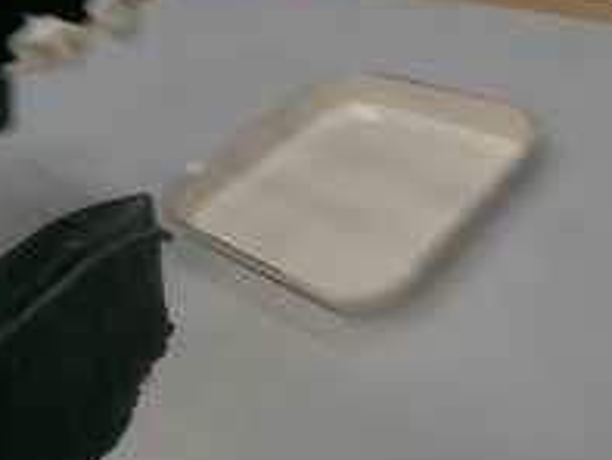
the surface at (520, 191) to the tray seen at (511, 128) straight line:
41 mm
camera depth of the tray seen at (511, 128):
333 mm
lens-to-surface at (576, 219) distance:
285 mm
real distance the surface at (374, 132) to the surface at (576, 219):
133 mm
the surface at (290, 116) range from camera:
390 mm
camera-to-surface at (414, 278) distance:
264 mm
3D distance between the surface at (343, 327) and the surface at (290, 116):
155 mm
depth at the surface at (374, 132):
378 mm
